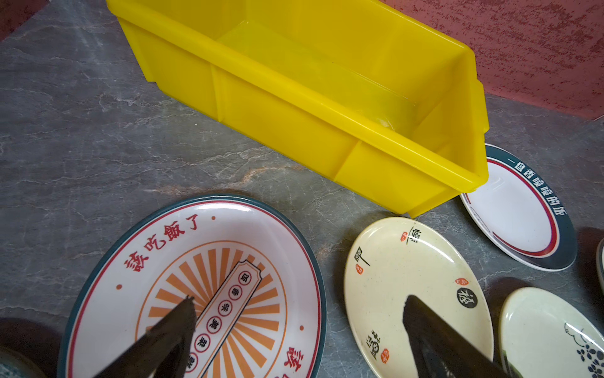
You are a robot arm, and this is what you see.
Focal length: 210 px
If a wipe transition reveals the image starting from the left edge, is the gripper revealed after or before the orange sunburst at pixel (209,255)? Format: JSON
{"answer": "after"}
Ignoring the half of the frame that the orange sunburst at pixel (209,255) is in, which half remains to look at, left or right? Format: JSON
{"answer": "right"}
